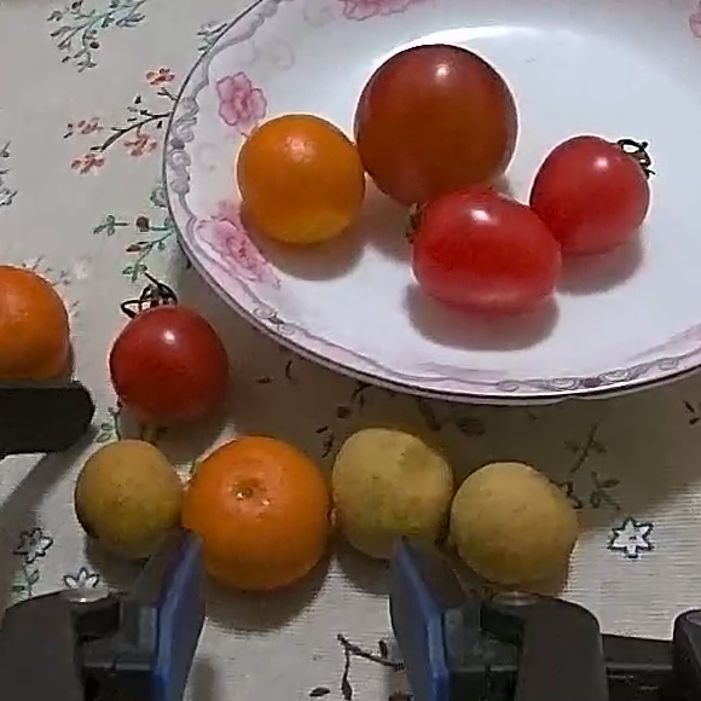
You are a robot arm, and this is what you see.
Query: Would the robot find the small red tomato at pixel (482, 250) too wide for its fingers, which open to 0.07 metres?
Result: No.
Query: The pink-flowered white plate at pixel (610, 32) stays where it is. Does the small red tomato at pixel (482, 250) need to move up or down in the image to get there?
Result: up
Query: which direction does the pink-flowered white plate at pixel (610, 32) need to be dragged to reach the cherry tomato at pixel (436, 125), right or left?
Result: left
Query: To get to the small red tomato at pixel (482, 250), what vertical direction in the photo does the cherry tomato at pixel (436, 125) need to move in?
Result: down
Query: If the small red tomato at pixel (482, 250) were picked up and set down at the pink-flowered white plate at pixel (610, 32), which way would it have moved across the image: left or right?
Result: right
